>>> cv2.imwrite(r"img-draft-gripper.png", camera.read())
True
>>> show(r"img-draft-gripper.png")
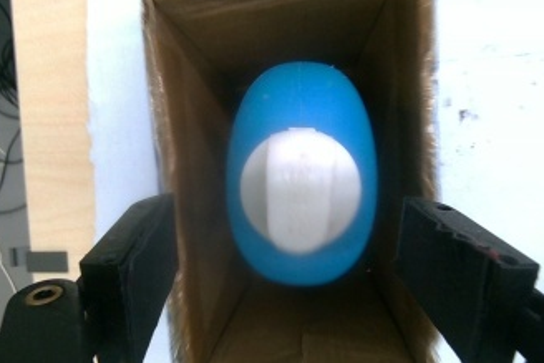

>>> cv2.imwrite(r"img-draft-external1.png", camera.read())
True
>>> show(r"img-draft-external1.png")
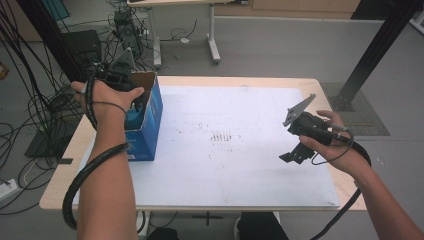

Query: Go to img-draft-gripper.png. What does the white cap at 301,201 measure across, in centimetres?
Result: 3.4 centimetres
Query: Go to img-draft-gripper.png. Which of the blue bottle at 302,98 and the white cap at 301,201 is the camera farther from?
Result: the blue bottle
